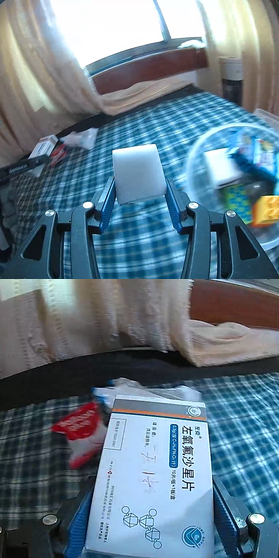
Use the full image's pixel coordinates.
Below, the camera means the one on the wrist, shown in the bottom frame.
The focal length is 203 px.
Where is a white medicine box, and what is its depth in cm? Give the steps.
Pixel: (154, 474)
Edge pixels: (97, 473), (212, 485)
Apparent size = √((212 - 97)² + (485 - 473)²) = 116 px
Actual size ≈ 6.2 cm
Depth = focal length × actual size / apparent size = 203 × 6.2 / 116 = 10.9 cm
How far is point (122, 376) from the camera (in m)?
0.34
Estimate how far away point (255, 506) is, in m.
0.19
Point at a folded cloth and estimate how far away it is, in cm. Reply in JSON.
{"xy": [226, 343], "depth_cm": 38.4}
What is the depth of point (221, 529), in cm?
8.7
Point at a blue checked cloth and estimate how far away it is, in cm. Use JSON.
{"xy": [269, 431], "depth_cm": 27.1}
